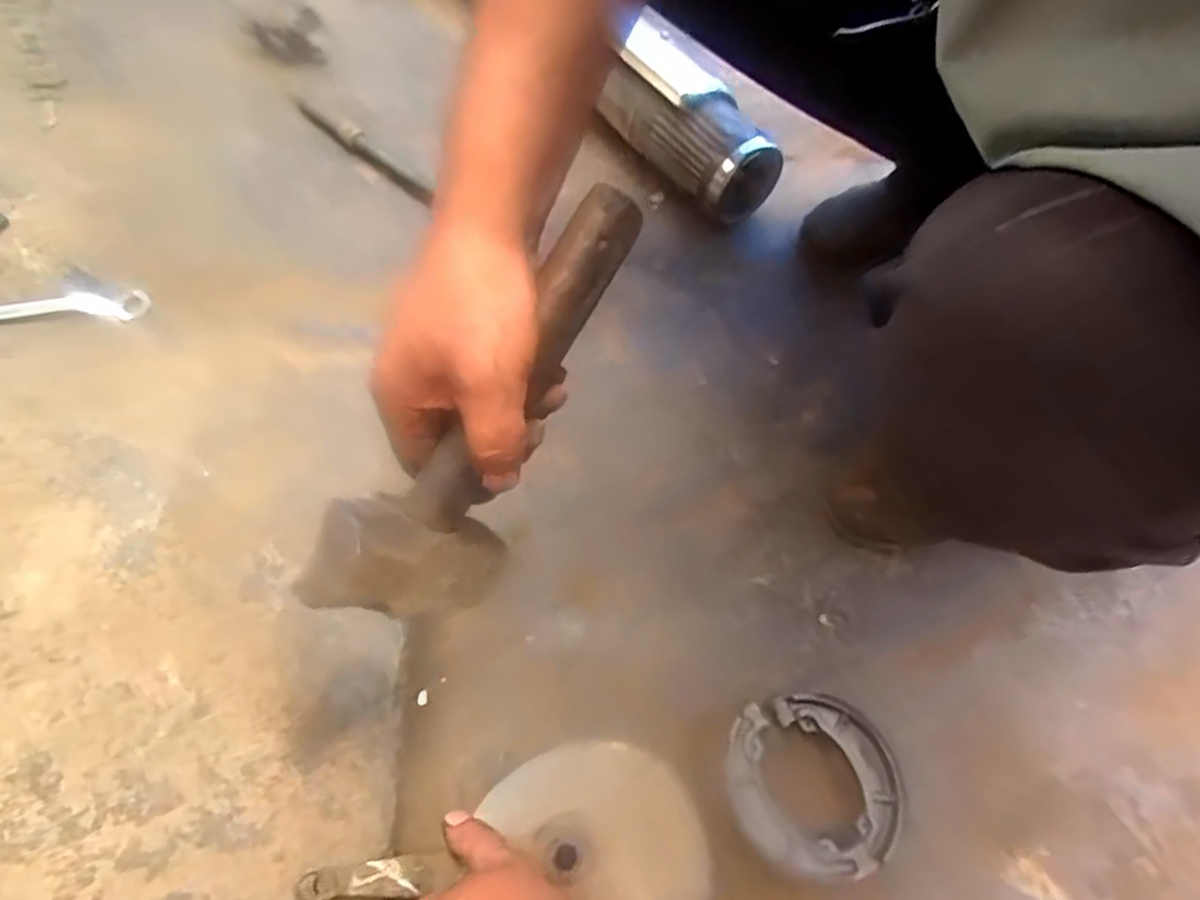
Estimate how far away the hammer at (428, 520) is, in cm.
35.3
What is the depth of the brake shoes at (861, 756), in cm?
48.7
